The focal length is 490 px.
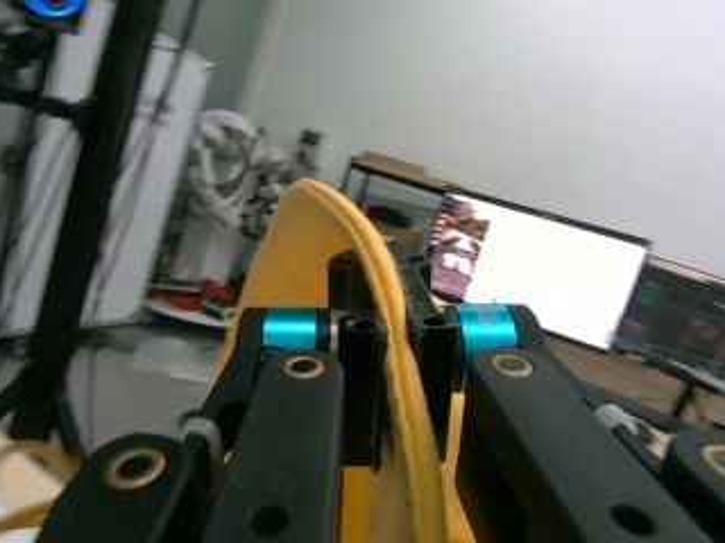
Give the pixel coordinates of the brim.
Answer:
[306,234]

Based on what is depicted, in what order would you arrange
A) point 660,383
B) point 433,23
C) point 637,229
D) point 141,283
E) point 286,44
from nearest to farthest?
point 660,383
point 141,283
point 637,229
point 433,23
point 286,44

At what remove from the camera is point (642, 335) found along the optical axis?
162.5 cm

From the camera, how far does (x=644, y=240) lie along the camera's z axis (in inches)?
60.25

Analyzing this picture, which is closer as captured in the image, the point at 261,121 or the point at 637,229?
the point at 637,229

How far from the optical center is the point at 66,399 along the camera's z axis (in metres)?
1.26

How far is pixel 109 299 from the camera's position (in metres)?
2.26

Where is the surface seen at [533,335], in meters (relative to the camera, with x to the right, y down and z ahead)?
(0.029, 0.011, 0.085)

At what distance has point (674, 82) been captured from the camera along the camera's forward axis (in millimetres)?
2803

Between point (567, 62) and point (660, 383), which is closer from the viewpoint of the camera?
point (660, 383)

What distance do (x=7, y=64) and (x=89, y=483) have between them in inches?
48.24

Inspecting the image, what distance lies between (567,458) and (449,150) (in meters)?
3.32

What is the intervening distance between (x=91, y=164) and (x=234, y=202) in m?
1.74

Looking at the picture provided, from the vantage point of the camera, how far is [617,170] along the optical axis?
2.90 metres

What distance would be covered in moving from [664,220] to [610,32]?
1.11 m

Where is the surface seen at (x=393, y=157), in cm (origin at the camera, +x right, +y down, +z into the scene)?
(19.9, -77.0, 334.5)

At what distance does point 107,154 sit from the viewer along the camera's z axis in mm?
1143

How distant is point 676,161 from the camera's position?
2803mm
